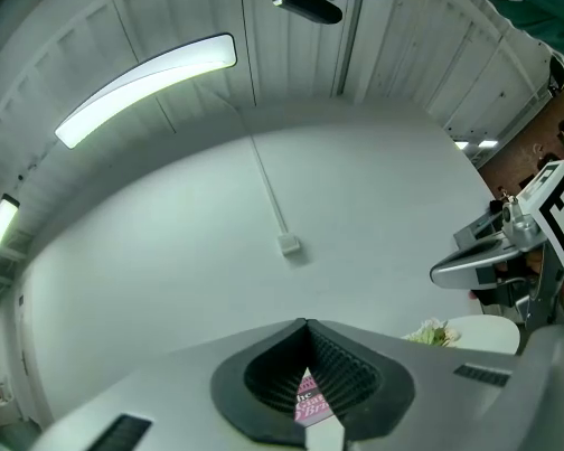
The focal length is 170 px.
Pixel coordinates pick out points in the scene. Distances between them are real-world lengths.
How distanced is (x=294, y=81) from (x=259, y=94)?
1.025 ft

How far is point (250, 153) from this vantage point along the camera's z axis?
1056 mm

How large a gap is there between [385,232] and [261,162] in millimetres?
821

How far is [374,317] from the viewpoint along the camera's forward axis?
61.6cm

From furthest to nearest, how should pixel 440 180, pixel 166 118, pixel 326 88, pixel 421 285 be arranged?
pixel 326 88, pixel 166 118, pixel 440 180, pixel 421 285

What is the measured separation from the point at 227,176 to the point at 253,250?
0.492 meters

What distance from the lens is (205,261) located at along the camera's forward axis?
2.540 feet

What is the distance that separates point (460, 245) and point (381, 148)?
0.858 m

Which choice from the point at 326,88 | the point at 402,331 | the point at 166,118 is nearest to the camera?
the point at 402,331

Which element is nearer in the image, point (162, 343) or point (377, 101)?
point (162, 343)

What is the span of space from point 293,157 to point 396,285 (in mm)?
933

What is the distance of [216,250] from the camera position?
794 mm

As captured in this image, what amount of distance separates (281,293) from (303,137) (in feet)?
3.326

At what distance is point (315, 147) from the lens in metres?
1.059

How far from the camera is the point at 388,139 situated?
110.6 centimetres

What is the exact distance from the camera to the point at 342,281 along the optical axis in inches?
27.48

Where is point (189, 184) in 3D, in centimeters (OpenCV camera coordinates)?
(-56.7, -25.6, 98.3)

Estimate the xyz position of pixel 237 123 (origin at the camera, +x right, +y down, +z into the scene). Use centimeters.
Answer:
(-35.5, -79.0, 121.7)

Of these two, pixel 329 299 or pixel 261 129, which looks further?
pixel 261 129

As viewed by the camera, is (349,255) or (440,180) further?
(440,180)

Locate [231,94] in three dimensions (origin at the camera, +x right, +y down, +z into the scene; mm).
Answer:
(-415, -1013, 1137)

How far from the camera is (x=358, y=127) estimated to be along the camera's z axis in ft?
3.817

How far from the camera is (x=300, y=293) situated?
688 mm
